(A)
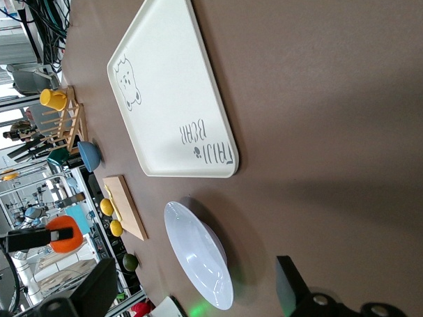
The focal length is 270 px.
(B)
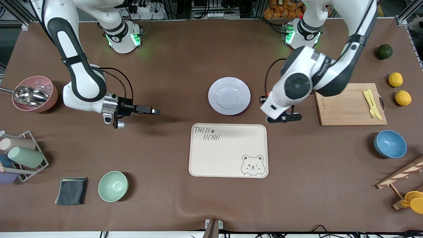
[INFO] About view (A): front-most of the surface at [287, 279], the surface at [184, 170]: the surface at [287, 279]
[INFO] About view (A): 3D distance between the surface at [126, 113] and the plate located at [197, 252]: 35.1 centimetres
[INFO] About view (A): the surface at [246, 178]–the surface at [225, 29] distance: 17.7 centimetres
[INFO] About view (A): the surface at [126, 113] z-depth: 63.0 centimetres
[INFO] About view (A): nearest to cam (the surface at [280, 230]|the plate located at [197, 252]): the surface at [280, 230]
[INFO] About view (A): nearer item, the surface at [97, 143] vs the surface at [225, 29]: the surface at [225, 29]
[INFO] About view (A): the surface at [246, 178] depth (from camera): 34.9 centimetres
